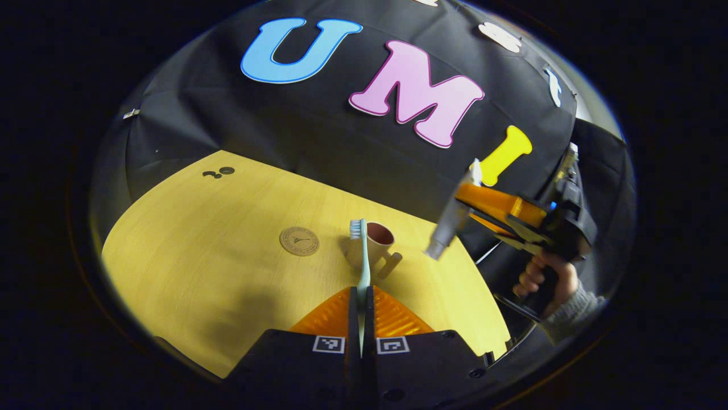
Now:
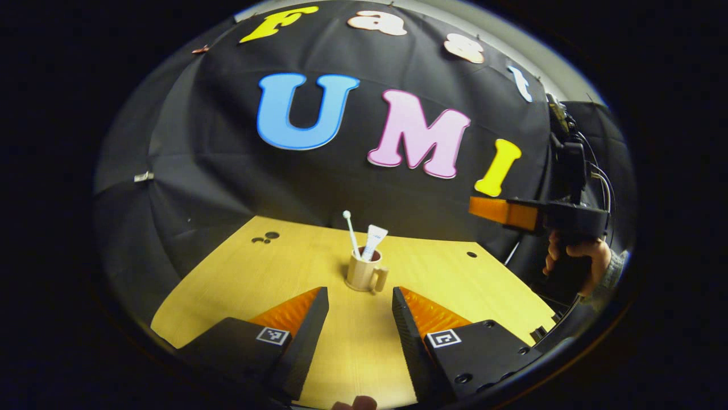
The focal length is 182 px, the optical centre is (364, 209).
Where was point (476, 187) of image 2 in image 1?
[471, 167]
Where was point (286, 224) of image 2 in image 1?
[247, 162]
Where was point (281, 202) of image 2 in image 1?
[246, 140]
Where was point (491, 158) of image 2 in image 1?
[497, 142]
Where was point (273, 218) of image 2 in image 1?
[236, 154]
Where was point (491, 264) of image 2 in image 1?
[462, 259]
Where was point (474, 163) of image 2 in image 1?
[475, 141]
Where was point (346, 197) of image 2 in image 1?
[317, 141]
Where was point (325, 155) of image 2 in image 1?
[303, 93]
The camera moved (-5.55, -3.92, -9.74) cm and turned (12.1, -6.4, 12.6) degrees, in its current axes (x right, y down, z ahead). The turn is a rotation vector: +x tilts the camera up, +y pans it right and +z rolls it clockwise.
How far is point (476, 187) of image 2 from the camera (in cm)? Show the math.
Match in image 1: (471, 167)
Lens distortion: too large to triangulate
Estimated depth ≈ 64.1 cm
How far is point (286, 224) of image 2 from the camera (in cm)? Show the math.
Match in image 1: (247, 162)
Lens distortion: too large to triangulate
Estimated depth ≈ 71.1 cm
